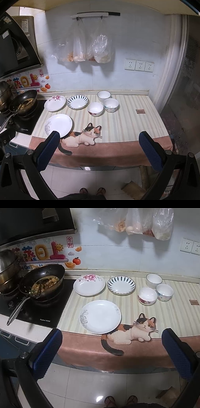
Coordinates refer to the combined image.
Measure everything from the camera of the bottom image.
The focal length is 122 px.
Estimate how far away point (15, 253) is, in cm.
80.0
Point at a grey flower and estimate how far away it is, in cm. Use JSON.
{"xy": [99, 316], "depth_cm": 64.9}
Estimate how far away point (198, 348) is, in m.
0.481
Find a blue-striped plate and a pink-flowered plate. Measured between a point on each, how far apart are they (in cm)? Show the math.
Blue-striped plate: pixel (121, 285), depth ≈ 84.2 cm
Pink-flowered plate: pixel (89, 285), depth ≈ 84.5 cm
Difference across the image ≈ 22.5 cm
Depth difference = 84.5 - 84.2 = 0.3 cm
Straight-line distance = sqrt(difference across the image^2 + depth difference^2) = sqrt(22.5^2 + 0.3^2) = 22.5 cm
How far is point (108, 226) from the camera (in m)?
0.598
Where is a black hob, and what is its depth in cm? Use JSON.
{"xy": [47, 311], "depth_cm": 66.2}
